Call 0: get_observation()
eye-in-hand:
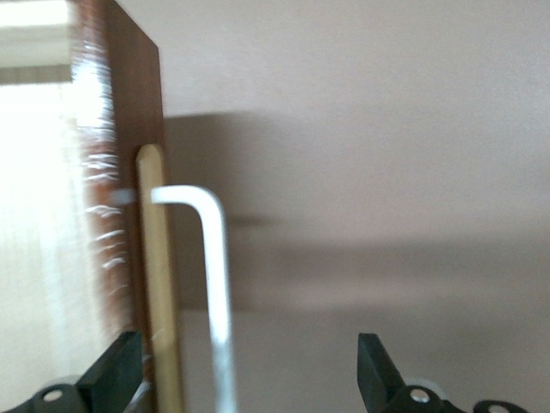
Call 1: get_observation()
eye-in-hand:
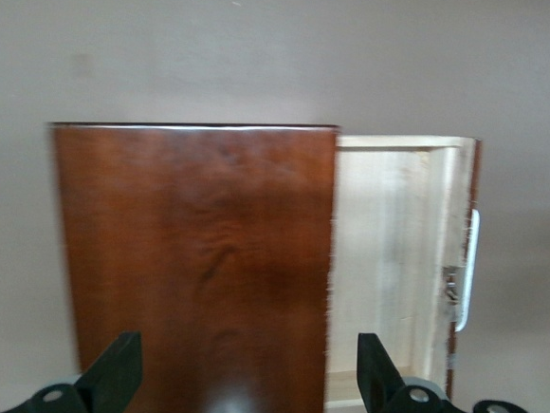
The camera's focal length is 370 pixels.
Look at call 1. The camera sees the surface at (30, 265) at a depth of 55.7cm.
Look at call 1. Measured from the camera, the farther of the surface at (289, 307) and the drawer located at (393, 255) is the drawer located at (393, 255).
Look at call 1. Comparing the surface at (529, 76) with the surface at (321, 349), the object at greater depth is the surface at (529, 76).
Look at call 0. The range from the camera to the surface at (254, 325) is 33.7cm.
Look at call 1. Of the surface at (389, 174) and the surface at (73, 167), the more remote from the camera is the surface at (389, 174).
